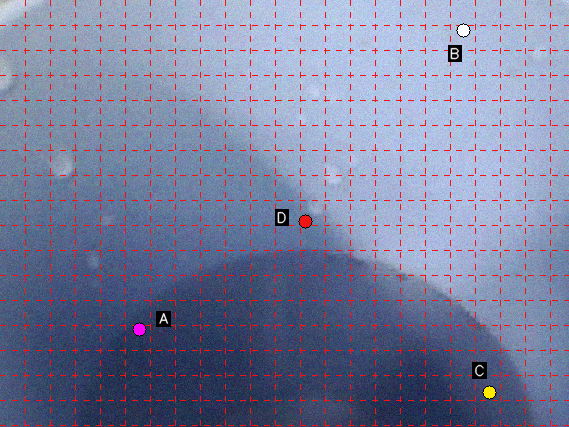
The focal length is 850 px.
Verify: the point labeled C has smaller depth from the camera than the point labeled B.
no

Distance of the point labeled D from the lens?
about 0.14 metres

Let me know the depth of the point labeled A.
about 0.13 metres

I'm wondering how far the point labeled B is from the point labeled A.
about 0.06 metres

